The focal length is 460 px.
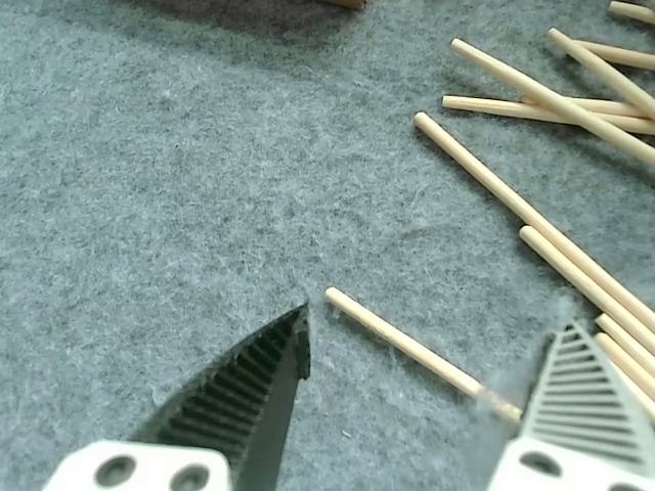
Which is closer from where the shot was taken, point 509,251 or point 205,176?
point 509,251

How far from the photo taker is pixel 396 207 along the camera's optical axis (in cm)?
18.5

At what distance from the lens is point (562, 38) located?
0.19 meters

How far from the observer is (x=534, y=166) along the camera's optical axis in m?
0.18

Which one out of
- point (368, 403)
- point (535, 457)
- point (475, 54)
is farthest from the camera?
point (475, 54)

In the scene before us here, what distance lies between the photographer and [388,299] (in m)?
0.17

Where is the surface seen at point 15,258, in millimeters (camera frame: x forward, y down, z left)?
(200, 6, 134)

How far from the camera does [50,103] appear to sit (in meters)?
0.22

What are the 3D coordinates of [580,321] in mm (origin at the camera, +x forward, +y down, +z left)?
(164, 27, -90)

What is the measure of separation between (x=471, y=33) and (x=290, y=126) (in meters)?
0.09

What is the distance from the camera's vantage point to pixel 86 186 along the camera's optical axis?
0.676 feet

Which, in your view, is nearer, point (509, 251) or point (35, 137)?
point (509, 251)

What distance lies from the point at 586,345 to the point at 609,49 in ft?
0.47

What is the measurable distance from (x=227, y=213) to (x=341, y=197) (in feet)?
0.16

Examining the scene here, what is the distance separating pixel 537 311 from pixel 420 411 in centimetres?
5.6

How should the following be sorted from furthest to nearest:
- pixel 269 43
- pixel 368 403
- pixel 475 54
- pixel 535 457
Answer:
pixel 269 43 > pixel 475 54 > pixel 368 403 > pixel 535 457

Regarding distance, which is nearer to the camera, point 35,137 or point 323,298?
point 323,298

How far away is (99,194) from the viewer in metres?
0.20

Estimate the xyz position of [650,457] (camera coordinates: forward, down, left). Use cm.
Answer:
(7.4, 3.4, -5.2)

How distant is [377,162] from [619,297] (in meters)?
0.10

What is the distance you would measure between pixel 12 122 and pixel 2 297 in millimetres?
87

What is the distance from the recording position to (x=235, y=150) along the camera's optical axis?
202 mm

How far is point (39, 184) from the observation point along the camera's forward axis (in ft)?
0.69
